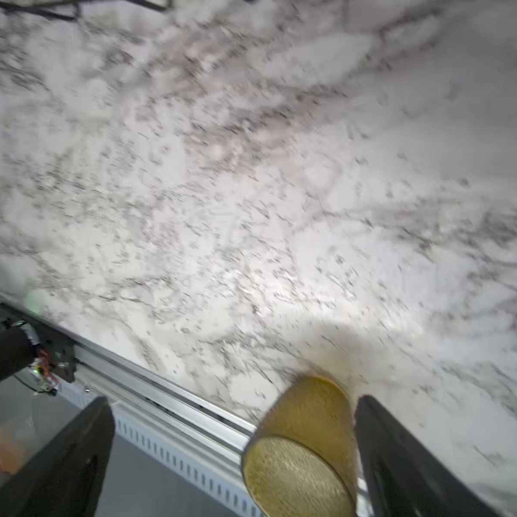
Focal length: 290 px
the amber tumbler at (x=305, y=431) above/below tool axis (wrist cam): down: 8.7 centimetres
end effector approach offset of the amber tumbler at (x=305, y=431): 5.3 centimetres
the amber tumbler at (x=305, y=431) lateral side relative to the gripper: right
